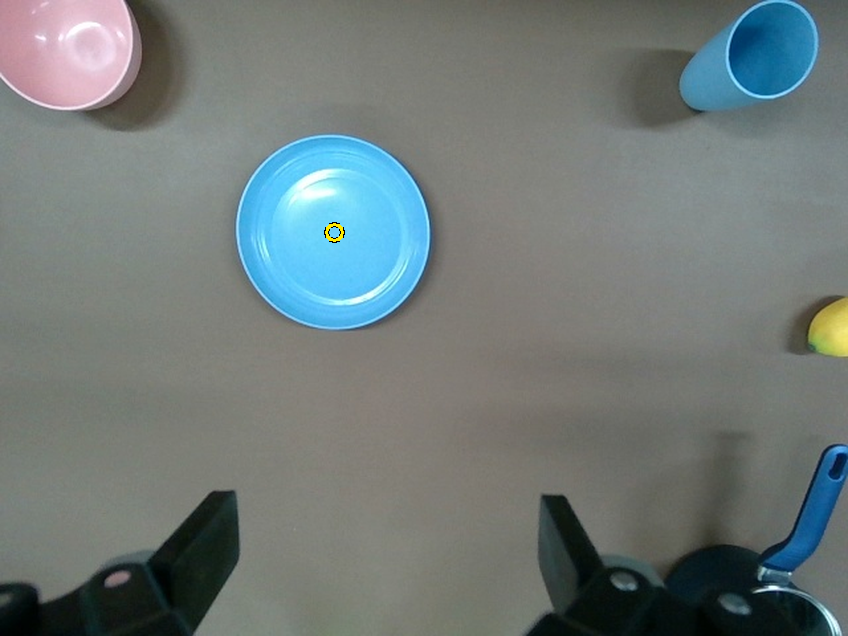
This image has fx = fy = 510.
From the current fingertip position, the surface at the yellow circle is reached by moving 84 millimeters left, 108 millimeters up and 397 millimeters forward.
